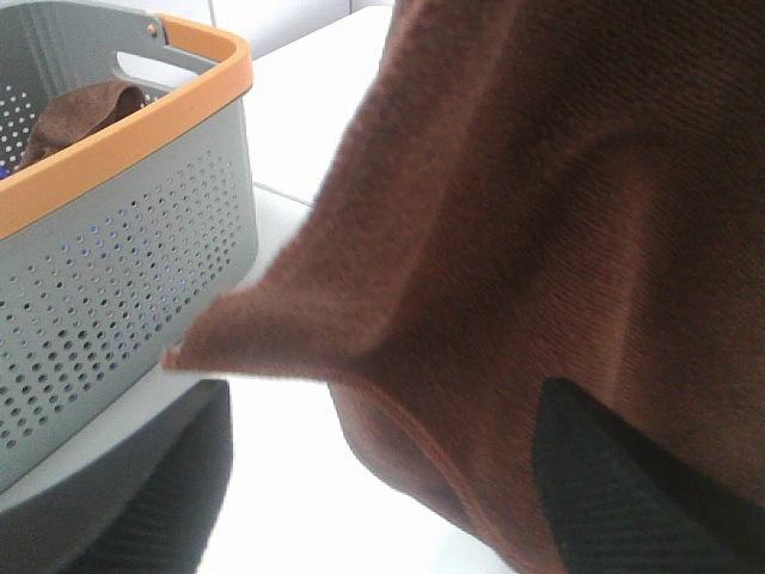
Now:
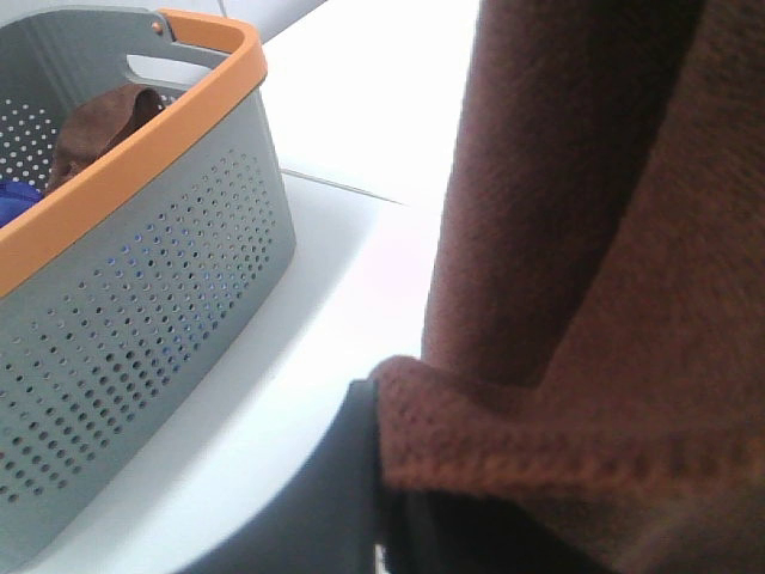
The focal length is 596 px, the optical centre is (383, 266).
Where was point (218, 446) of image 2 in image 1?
hidden
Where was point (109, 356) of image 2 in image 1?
[62, 333]
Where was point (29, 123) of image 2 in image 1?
[9, 105]
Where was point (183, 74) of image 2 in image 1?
[170, 77]
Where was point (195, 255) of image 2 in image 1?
[160, 246]
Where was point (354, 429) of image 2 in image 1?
on the gripper
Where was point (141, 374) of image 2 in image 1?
[90, 356]
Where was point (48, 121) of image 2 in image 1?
[28, 105]
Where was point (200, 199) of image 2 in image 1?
[172, 192]
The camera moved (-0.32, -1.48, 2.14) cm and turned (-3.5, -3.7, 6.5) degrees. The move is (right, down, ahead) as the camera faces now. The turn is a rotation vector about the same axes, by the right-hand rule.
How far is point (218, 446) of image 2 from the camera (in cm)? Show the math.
Same point in image 1: hidden, so can't triangulate
Estimated depth ≈ 39.1 cm
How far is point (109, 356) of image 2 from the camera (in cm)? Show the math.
Same point in image 1: (62, 333)
Lens distortion: small
With the camera's turn undone = (62, 333) rotated by (3.5, 3.7, -6.5) degrees = (119, 327)
Disparity in y = 327 - 356 = -29 px
Pixels from centre = 327 - 266 = 61 px
Depth = (focal length * move down - pixels from centre * move ahead) / disparity = (596 * (-1.48) - 61 * 2.14) / (-29) = (-882.08 - 130.54) / (-29) = -1012.62 / (-29) = 34.9 cm
